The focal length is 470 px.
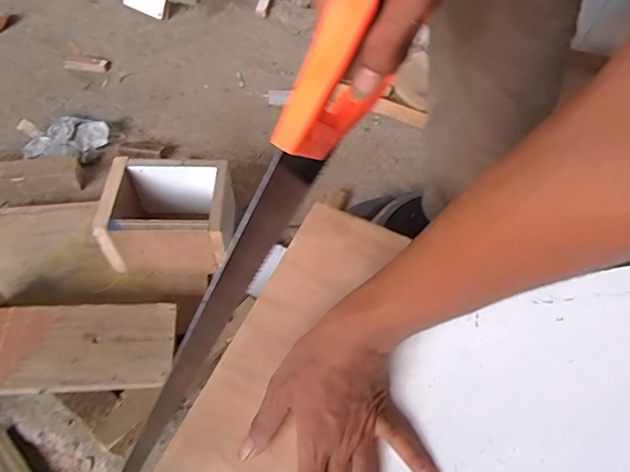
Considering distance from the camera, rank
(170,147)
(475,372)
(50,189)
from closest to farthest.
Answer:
(475,372)
(50,189)
(170,147)

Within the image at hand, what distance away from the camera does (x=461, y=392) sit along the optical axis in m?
0.342

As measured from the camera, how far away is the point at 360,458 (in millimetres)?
339

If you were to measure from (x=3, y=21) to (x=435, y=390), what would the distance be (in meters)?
1.233

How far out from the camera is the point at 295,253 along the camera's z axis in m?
0.450

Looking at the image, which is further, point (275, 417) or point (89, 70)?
point (89, 70)

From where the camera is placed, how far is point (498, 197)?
22.3 cm

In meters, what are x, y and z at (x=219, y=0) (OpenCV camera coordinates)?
(-0.240, -0.595, 1.190)

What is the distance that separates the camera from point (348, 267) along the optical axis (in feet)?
1.436

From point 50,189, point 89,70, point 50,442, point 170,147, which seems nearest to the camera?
point 50,442

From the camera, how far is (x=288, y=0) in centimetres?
117.8

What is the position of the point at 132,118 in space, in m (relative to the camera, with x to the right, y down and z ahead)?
(-0.349, -0.225, 0.909)

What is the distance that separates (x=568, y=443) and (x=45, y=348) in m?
0.536

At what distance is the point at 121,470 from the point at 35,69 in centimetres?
82.7

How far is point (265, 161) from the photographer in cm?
87.4

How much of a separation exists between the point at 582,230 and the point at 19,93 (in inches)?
41.29

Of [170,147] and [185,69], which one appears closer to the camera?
[170,147]

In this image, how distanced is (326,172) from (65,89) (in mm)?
560

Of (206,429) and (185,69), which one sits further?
(185,69)

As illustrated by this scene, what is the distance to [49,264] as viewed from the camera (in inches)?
26.83

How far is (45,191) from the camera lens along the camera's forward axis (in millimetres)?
781

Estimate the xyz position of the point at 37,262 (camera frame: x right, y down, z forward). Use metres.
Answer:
(-0.398, 0.038, 0.682)

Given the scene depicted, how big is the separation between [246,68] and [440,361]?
33.93 inches
